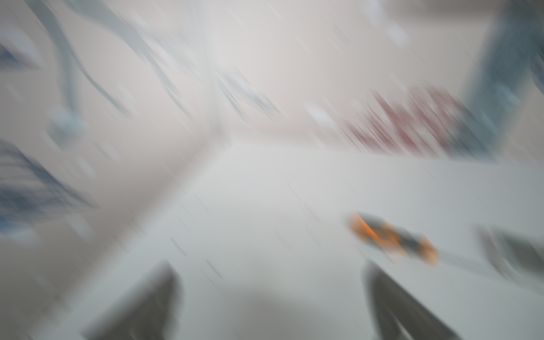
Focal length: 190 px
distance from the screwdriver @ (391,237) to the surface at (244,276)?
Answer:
0.173 meters
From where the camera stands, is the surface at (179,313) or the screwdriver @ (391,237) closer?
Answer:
The surface at (179,313)
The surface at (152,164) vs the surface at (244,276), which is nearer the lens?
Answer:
The surface at (244,276)
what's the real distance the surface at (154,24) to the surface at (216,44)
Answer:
0.139 meters
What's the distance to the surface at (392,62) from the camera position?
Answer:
0.384 meters
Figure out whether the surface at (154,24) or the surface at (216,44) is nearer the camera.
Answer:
The surface at (154,24)
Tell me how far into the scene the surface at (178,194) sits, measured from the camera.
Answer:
0.326 meters
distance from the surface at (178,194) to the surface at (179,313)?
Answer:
0.181 meters
